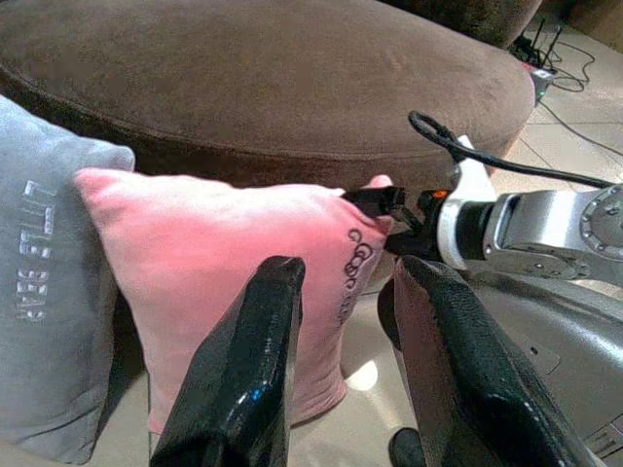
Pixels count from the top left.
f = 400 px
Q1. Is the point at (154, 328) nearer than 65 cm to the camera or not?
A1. Yes

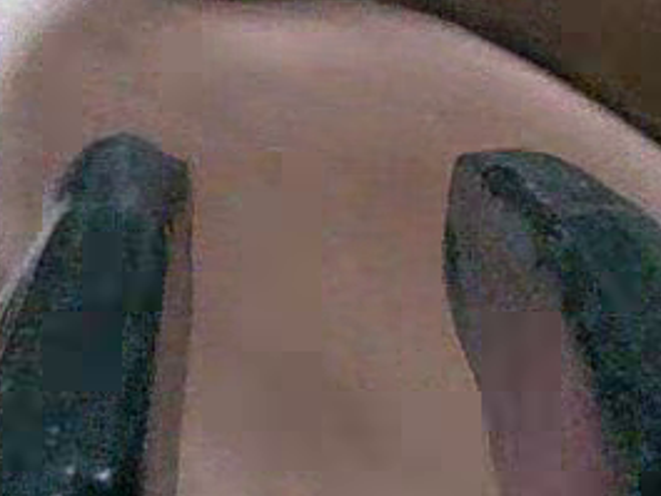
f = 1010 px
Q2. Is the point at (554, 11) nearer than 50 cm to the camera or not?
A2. No

